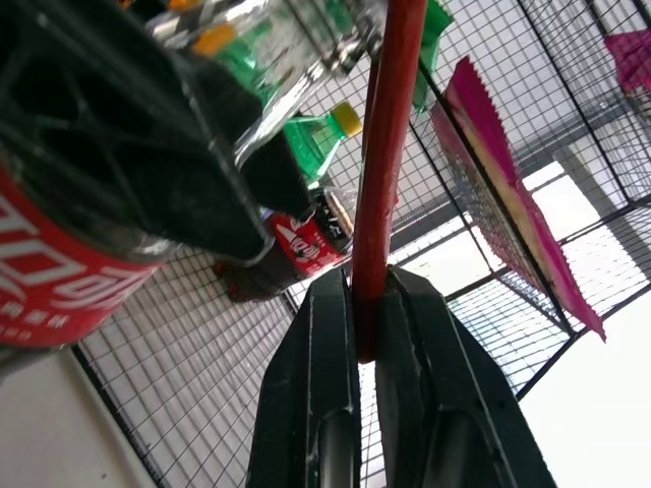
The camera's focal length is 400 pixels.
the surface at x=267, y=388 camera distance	6.4 cm
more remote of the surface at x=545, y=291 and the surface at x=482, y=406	the surface at x=545, y=291
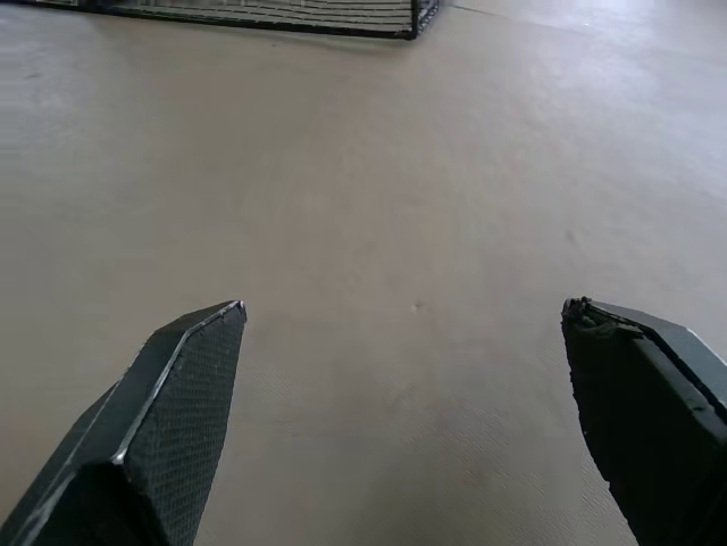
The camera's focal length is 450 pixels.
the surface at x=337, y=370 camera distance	11.1 cm
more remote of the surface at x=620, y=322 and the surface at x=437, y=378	the surface at x=437, y=378
